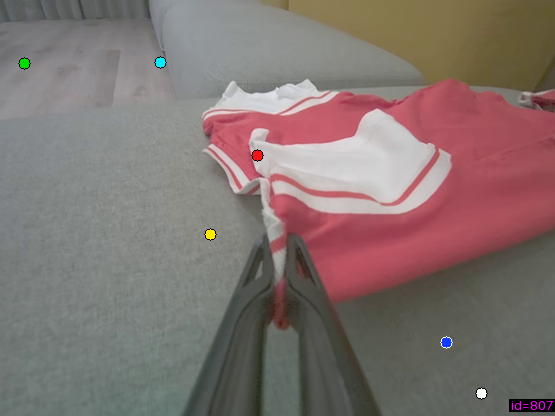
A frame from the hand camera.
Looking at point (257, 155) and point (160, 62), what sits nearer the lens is point (257, 155).
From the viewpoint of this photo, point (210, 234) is 16.4 centimetres away.
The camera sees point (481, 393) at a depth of 11.6 centimetres.
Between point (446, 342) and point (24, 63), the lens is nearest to point (446, 342).
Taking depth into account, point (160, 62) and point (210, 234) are 187.2 centimetres apart.
